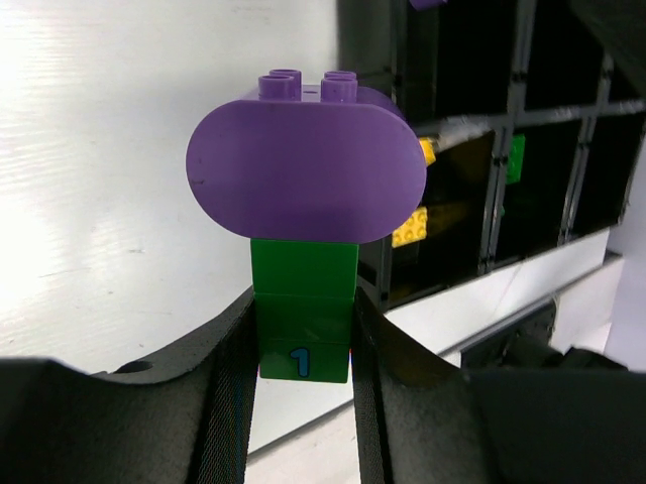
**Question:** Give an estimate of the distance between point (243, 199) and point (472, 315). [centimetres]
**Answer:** About 46.3 centimetres apart.

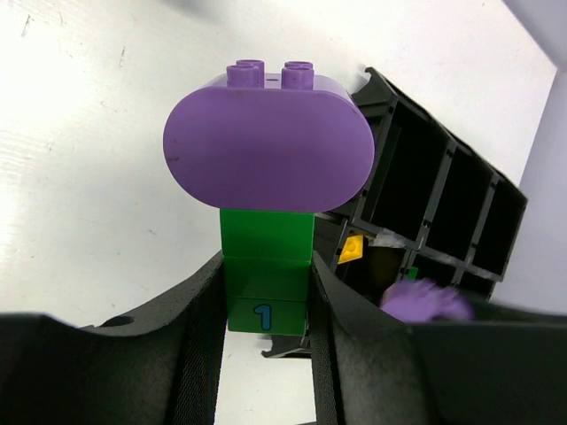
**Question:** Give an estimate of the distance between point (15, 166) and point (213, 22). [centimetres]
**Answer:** About 20.5 centimetres apart.

